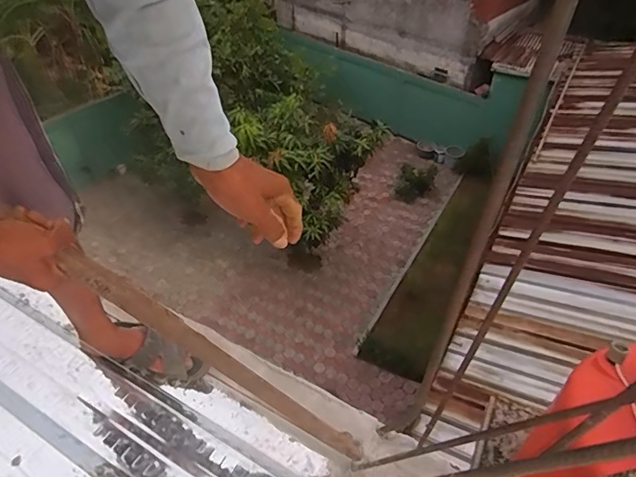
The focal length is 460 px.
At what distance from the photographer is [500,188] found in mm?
432

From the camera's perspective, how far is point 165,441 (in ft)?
2.72

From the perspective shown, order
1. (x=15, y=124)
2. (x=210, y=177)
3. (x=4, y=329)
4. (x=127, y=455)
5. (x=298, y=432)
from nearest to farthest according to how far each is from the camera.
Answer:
(x=210, y=177) → (x=15, y=124) → (x=127, y=455) → (x=298, y=432) → (x=4, y=329)

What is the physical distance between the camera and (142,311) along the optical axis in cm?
58.4

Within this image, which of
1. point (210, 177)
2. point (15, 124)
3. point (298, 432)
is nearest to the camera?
point (210, 177)

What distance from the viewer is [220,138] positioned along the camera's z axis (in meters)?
0.45

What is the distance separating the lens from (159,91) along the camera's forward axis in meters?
0.42

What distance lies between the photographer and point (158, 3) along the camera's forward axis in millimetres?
379

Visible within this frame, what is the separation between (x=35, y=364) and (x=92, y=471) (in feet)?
0.85

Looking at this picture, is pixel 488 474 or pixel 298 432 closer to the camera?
pixel 488 474

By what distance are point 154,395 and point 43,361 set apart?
256mm

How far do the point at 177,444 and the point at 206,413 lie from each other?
9.6cm

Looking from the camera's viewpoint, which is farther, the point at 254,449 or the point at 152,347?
the point at 152,347

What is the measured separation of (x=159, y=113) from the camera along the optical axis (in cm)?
44.7

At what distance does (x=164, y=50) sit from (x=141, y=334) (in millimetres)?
699

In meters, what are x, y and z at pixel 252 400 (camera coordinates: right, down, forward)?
(-0.135, 0.331, 0.939)

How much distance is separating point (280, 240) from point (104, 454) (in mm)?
590

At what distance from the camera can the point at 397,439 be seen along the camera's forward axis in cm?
87.9

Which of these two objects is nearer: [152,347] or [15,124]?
[15,124]

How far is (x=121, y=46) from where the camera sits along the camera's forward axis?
408 mm

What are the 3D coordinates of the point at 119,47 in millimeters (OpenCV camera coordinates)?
(-179, -172, 411)

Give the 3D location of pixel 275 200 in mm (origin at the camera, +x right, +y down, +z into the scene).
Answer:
(-47, -41, 500)

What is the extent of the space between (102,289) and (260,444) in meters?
0.49
